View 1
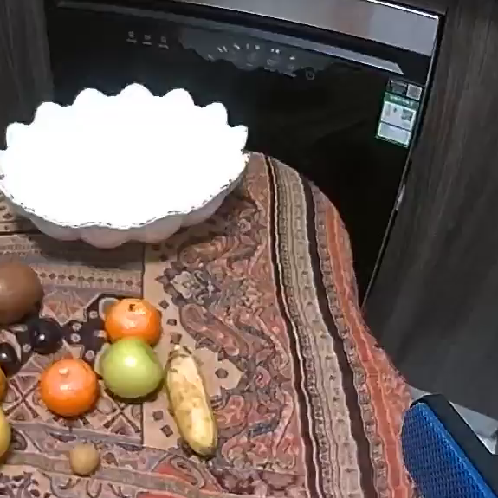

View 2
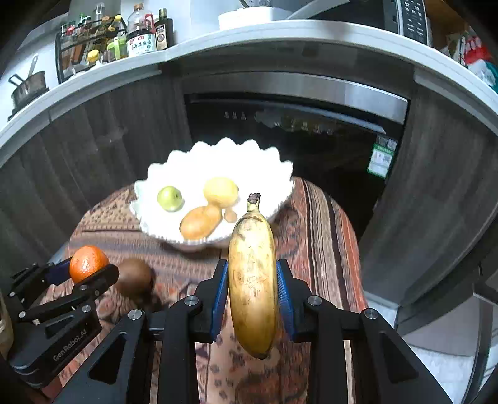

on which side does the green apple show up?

Left.

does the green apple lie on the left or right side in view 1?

Left.

